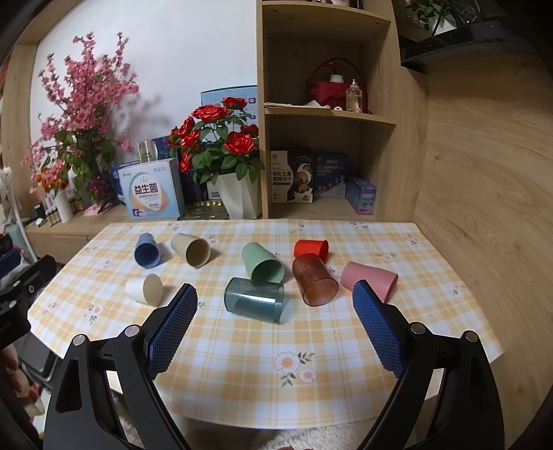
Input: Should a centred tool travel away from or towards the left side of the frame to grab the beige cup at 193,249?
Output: towards
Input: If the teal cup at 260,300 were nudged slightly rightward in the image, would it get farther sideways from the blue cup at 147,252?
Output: yes
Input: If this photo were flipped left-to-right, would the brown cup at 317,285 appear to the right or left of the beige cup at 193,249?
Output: left
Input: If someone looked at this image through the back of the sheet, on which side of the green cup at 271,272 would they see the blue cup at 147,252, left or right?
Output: right
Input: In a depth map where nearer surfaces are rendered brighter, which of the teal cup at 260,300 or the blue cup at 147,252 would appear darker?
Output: the blue cup
